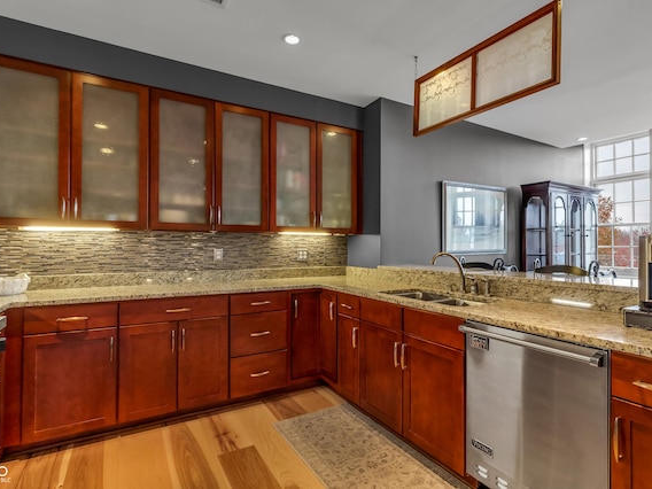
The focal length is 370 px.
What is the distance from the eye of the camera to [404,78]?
3.23m

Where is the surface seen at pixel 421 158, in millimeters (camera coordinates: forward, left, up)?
(4010, -1052, 935)

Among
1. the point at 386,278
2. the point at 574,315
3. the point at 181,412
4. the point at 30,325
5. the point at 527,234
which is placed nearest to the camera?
the point at 574,315

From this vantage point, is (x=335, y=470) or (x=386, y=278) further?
(x=386, y=278)

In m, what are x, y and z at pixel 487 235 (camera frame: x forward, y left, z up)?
(4.59, -2.04, 0.11)

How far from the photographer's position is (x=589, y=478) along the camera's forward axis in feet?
4.51

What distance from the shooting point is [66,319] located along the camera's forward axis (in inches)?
92.0

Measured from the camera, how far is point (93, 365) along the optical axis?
7.92 feet

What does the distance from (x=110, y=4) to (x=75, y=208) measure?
1342mm

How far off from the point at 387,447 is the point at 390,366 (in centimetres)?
48

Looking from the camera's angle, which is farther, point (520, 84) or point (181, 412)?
point (181, 412)

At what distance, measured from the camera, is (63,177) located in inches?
104

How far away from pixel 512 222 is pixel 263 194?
3.52 m

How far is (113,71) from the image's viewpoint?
2.79 m

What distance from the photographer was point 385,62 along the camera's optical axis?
297cm

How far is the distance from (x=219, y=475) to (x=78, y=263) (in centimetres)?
194

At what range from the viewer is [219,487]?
1.94 m

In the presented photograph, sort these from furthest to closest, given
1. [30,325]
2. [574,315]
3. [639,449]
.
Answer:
[30,325]
[574,315]
[639,449]

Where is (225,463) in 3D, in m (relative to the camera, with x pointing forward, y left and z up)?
(2.15, 0.57, -1.25)

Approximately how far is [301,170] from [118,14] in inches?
68.5

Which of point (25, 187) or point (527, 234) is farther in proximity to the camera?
point (527, 234)

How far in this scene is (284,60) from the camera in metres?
2.97

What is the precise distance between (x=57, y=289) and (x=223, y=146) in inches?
64.5
